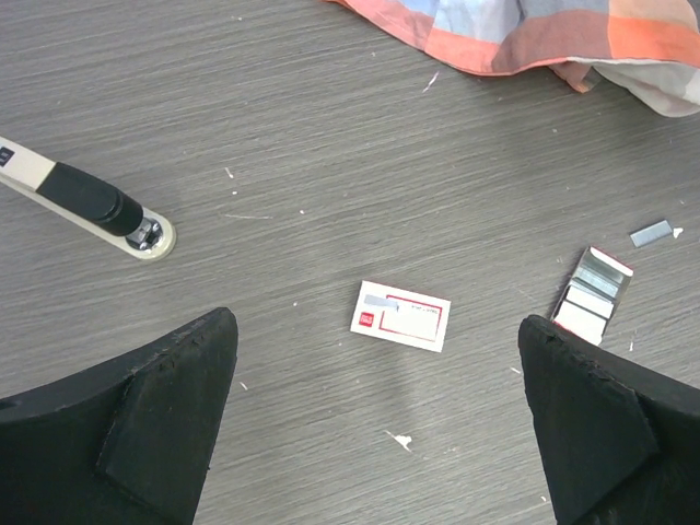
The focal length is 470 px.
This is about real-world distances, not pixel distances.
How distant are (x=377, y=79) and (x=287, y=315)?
0.212 metres

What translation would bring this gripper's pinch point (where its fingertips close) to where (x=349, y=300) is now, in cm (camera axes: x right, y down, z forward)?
(-0.8, 1.0, 21.1)

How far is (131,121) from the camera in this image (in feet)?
1.294

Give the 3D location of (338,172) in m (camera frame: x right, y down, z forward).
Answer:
(-0.008, -0.073, 0.383)

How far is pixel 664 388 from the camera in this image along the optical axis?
8.0 cm

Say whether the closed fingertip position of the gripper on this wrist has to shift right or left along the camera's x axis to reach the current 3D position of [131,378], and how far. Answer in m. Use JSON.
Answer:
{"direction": "left", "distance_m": 0.049}

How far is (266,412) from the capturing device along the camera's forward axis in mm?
343

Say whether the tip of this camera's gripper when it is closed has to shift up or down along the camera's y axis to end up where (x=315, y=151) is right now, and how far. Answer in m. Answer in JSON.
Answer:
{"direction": "up", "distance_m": 0.109}

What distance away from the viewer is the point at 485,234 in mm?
370

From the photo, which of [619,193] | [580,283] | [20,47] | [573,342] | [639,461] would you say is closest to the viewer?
[639,461]

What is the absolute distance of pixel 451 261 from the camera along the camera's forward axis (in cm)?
36.5

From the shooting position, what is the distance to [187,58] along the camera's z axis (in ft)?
1.334

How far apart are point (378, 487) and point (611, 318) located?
21.4 cm

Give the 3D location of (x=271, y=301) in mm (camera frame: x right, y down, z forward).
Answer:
(-58, 29, 360)

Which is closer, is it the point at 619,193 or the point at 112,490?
the point at 112,490

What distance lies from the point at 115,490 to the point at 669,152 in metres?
0.455

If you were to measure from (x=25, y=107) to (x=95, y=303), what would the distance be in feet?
0.577

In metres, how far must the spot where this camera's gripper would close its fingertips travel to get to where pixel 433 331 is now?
0.202

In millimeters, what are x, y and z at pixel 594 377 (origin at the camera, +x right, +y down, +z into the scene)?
(49, 23, 91)

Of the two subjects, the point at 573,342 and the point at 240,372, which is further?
the point at 240,372

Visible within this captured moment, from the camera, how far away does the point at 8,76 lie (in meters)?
0.404

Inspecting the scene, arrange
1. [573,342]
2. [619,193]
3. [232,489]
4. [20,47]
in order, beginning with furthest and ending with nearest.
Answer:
[20,47]
[619,193]
[232,489]
[573,342]

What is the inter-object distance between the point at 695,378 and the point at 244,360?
1.125 feet

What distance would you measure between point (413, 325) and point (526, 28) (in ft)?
0.771

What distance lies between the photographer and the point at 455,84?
400 mm

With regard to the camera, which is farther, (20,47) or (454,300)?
(20,47)

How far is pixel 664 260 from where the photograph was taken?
0.363m
